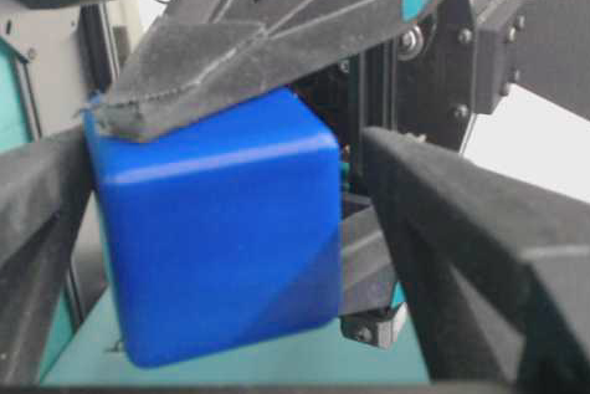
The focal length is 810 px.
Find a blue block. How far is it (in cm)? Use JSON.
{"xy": [221, 209], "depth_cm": 12.8}
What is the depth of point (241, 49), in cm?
14.2
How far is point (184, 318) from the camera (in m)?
0.132
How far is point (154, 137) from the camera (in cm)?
13.3
